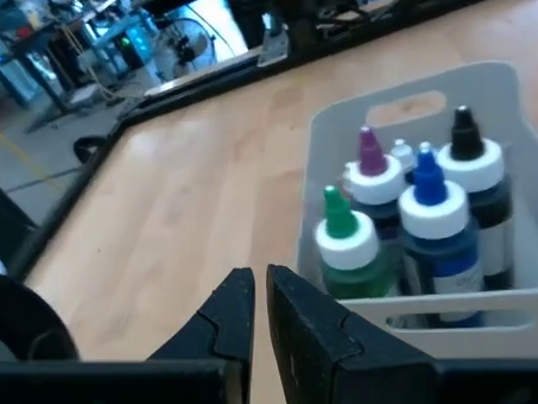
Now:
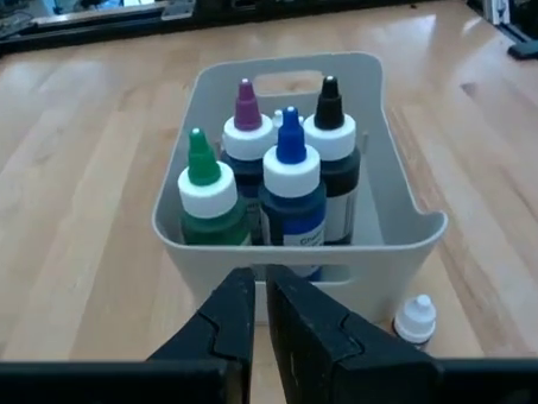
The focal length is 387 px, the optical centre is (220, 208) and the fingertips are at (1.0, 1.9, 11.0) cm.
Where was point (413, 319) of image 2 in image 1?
out of view
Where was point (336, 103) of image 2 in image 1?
[473, 133]
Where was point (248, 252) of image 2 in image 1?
[400, 303]
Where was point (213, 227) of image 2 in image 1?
[357, 277]
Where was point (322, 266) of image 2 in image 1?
[484, 311]
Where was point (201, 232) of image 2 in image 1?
[345, 283]
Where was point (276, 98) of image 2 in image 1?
[393, 126]
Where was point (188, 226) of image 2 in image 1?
[330, 278]
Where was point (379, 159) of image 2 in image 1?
[536, 179]
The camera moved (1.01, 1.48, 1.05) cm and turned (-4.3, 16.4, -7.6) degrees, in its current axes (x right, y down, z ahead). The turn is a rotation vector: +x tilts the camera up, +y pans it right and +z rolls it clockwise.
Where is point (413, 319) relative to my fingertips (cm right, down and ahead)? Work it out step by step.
Same point in image 1: out of view, so can't triangulate
Depth ≈ 18.3 cm
Right of the camera = (x − centre x) × depth ÷ focal length = (413 − 220) × 18.3 ÷ 387 = 9.1 cm
Down from the camera = (y − centre y) × depth ÷ focal length = (319 − 208) × 18.3 ÷ 387 = 5.2 cm
Offset = (right, down, depth) − fingertips = (9.1, 5.2, 18.3) − (1.0, 1.9, 11.0) = (8.1, 3.3, 7.3) cm
Is that point where the fingertips would close? no
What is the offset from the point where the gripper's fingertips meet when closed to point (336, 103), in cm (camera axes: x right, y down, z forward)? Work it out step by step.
Same point in image 1: (473, 133)
Lens distortion: small
Without the rotation = (473, 133) rotated by (4.3, -16.4, 7.6) degrees = (347, 138)
Parallax in y = 138 − 103 = 35 px
Pixels from centre = 138 − 208 = -70 px
Depth = (focal length × move down − pixels from centre × move ahead) ÷ parallax = (387 × 1.48 − (-70) × 1.05) ÷ 35 = (572.76 − (-73.5)) ÷ 35 = 646.26 ÷ 35 = 18.5 cm
Right of the camera = (x − centre x) × depth ÷ focal length = (336 − 220) × 18.5 ÷ 387 = 5.5 cm
Down from the camera = (y − centre y) × depth ÷ focal length = (103 − 208) × 18.5 ÷ 387 = -5.0 cm
Offset = (right, down, depth) − fingertips = (5.5, -5.0, 18.5) − (1.0, 1.9, 11.0) = (4.5, -6.9, 7.5) cm
Is that point where the fingertips would close? no
